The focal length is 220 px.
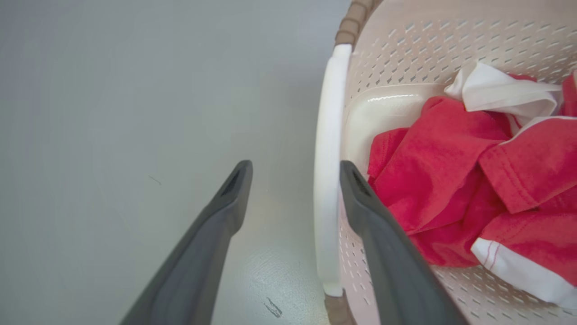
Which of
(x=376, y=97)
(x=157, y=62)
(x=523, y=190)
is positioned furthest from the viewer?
(x=157, y=62)

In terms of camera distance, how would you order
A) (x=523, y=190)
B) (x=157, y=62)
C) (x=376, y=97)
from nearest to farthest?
(x=523, y=190), (x=376, y=97), (x=157, y=62)

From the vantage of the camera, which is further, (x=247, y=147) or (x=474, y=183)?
(x=247, y=147)

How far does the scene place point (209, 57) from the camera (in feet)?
0.915

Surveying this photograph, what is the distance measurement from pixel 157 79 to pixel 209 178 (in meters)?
0.151

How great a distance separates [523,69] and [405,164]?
0.408 ft

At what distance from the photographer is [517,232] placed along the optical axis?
0.434 ft

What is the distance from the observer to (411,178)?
0.153 meters

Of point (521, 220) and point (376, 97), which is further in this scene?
point (376, 97)

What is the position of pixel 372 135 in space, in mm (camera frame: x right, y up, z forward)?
(81, 19, 211)

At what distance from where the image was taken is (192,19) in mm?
284

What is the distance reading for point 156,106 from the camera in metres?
0.290

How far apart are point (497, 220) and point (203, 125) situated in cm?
29.5

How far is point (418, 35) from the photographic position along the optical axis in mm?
161

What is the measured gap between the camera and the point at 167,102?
288 mm

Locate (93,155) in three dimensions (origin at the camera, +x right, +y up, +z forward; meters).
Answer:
(-0.258, -0.001, 0.285)

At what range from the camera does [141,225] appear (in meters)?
0.284

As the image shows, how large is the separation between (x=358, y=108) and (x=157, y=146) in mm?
254

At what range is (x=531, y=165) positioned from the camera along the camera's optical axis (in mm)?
127

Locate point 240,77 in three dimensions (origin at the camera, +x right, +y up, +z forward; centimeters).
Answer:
(-5.7, 9.5, 27.0)

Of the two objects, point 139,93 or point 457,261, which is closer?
point 457,261

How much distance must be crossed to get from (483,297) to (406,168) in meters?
0.112

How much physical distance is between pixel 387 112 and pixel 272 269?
0.197 meters
